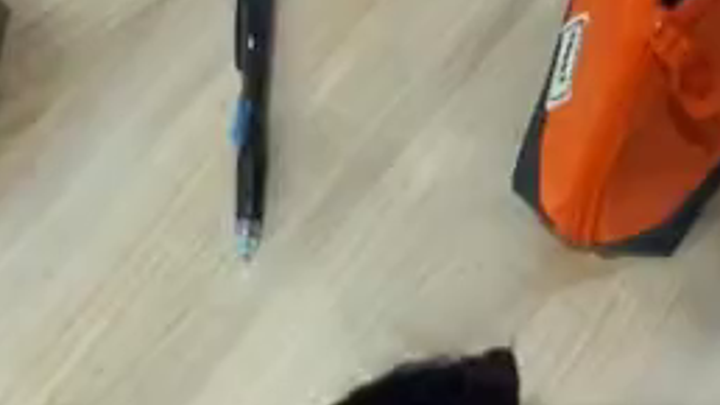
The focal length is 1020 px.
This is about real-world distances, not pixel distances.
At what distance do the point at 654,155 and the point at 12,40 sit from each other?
0.31 m

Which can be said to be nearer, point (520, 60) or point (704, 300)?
point (704, 300)

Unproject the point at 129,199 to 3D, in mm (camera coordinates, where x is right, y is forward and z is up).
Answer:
(-100, 476, 0)

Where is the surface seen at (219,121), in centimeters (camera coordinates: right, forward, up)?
(-6.1, 47.9, 3.5)

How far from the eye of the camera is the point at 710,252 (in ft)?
1.36

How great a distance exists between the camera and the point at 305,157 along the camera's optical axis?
46.5 centimetres

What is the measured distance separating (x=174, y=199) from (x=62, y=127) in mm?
65

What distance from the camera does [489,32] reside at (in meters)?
0.47

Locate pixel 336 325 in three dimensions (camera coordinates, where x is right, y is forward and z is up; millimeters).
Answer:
(-10, 439, -53)

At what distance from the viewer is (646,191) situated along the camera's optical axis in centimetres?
37.9

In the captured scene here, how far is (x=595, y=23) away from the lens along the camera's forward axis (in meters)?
0.38

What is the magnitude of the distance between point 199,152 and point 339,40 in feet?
0.26

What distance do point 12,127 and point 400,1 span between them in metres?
0.18

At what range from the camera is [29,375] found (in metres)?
0.46

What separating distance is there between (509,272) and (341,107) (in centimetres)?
10.8

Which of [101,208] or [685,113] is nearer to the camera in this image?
[685,113]

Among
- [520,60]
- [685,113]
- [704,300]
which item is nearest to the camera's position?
[685,113]

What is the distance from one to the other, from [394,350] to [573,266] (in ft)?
0.28

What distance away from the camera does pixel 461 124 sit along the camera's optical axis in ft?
1.49

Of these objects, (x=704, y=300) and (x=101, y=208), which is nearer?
(x=704, y=300)

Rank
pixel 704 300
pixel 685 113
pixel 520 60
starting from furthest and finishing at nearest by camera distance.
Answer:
pixel 520 60 → pixel 704 300 → pixel 685 113

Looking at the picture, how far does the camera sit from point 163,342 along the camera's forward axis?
1.485ft

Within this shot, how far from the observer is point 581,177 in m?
0.37
